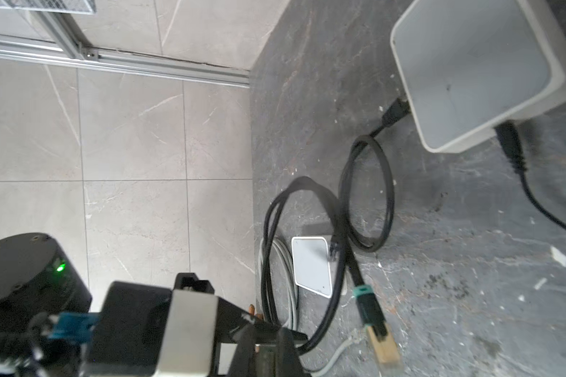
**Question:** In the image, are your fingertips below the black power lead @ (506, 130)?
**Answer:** yes

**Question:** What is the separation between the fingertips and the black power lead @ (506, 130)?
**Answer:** 16.2cm

